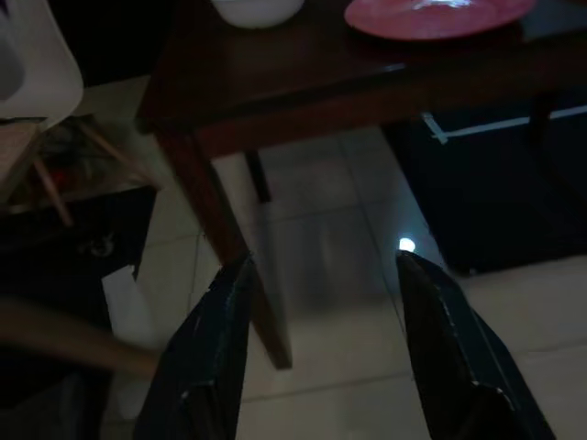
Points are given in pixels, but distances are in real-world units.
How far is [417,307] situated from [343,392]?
0.777 meters

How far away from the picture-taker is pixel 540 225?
93.5 cm

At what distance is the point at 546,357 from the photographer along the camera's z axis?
74.8 cm

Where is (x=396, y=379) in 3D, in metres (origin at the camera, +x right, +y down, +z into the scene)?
(0.211, 0.341, 0.779)

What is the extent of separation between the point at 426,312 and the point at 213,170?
380 millimetres

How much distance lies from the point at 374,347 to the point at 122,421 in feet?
1.966

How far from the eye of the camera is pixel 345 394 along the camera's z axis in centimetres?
78.1

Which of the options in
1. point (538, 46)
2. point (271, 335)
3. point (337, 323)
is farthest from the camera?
point (337, 323)

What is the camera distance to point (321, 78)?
13.90 inches

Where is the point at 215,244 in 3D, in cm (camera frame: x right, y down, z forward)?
(-11.0, 3.5, 50.4)

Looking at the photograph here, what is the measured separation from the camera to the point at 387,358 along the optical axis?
2.654 ft

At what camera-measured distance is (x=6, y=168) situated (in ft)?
1.175

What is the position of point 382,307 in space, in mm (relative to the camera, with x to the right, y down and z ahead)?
(205, 215, 889)

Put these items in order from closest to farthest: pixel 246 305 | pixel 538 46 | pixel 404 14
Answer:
pixel 246 305
pixel 538 46
pixel 404 14

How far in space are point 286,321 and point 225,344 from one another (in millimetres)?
874

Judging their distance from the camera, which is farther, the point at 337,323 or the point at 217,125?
the point at 337,323

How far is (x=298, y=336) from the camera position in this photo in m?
0.885

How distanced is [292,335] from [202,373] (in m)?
0.862

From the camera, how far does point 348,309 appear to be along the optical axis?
0.904 meters

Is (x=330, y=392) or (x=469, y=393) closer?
(x=469, y=393)

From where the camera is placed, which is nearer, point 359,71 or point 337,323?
point 359,71

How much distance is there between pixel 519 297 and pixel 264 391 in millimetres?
614

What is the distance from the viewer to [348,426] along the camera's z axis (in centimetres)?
74.0
